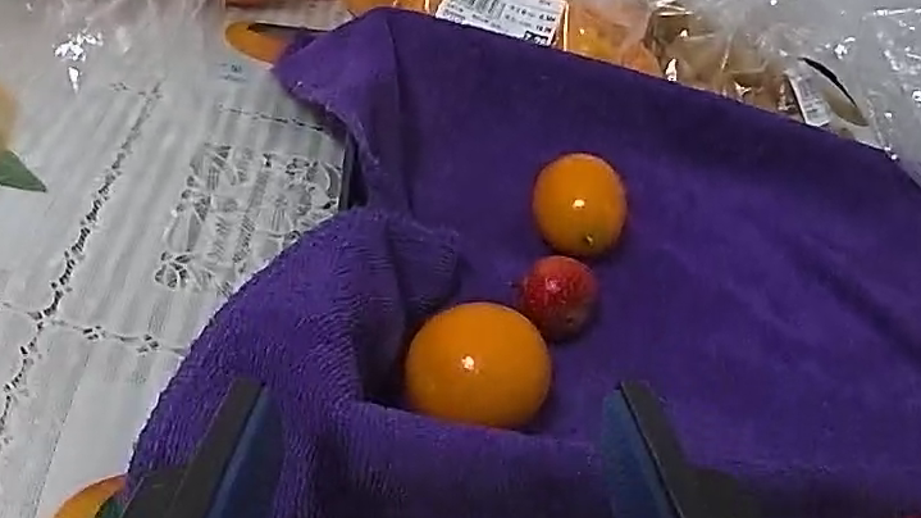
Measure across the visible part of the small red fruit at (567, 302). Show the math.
True size ~ 2.3 cm
Opposite edges: (531, 266), (587, 322)
Apparent size = sqrt((587 - 531)**2 + (322 - 266)**2) = 79 px
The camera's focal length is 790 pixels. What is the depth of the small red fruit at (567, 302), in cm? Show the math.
Distance from the camera = focal length * true size / apparent size = 790 * 2.3 / 79 = 23.0 cm
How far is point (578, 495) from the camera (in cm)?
15.2
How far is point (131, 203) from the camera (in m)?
0.231
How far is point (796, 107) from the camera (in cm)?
38.2
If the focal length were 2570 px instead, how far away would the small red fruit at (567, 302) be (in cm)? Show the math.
Distance from the camera = focal length * true size / apparent size = 2570 * 2.3 / 79 = 74.8 cm
